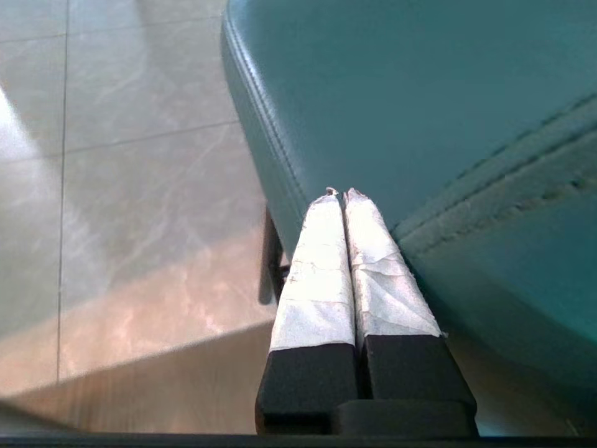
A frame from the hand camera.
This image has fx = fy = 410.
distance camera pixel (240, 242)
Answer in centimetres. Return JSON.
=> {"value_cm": 89.8}
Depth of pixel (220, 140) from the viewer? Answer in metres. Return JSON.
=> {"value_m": 1.084}
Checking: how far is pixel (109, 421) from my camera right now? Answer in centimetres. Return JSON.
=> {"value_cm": 67.2}
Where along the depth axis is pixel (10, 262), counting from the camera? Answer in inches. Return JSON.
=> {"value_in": 32.7}
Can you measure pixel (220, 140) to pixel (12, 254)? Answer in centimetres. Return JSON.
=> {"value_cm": 53.8}
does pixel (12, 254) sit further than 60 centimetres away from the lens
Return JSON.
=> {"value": true}
